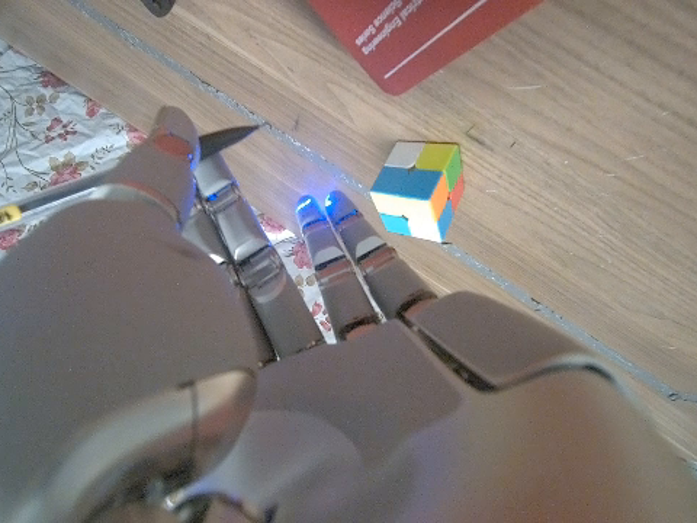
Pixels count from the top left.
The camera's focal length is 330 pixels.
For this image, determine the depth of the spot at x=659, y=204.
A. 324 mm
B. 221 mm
B
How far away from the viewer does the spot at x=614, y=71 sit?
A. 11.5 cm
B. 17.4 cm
B
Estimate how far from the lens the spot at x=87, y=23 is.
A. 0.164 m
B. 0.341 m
B
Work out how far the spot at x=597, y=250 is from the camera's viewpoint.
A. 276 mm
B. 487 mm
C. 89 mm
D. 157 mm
A
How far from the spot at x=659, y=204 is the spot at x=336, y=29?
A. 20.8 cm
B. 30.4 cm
A
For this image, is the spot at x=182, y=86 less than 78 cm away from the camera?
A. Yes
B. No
A
